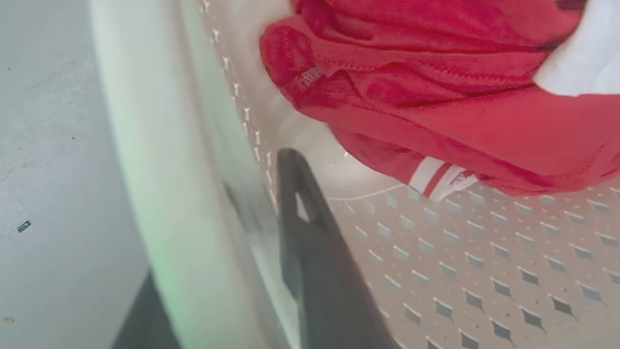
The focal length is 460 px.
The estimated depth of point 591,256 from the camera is 22.2 centimeters.
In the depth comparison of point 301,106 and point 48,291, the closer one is point 301,106.
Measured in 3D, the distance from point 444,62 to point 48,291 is 31.9 centimeters.
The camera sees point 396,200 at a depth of 25.5 centimeters.
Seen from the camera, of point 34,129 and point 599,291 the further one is point 34,129.
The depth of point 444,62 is 19.0 centimeters.
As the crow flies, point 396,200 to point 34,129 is 24.6 centimeters.
